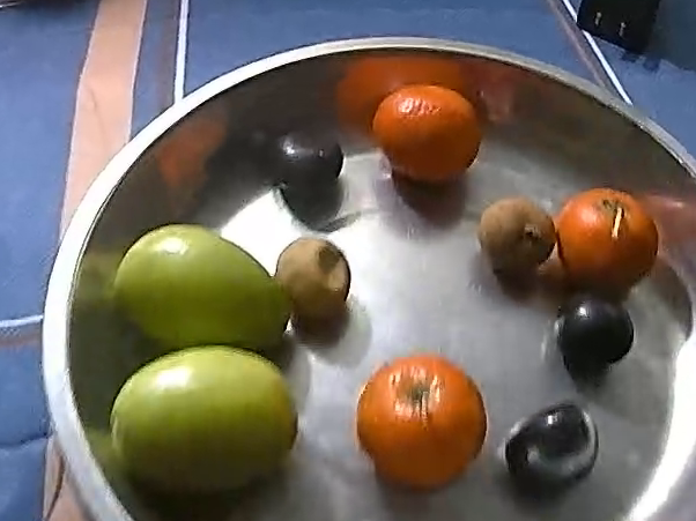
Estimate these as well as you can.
If a level laser beam moves upward across the image from its bottom, which of the orange at [422, 418] or the small brown fruit at [515, 237] does it cross first? -> The orange.
If y grows downward from the top of the photo, does the orange at [422, 418] have a smaller y than the small brown fruit at [515, 237]? -> No.
Does the small brown fruit at [515, 237] lie within pixel columns 0 to width / 2? -> No.
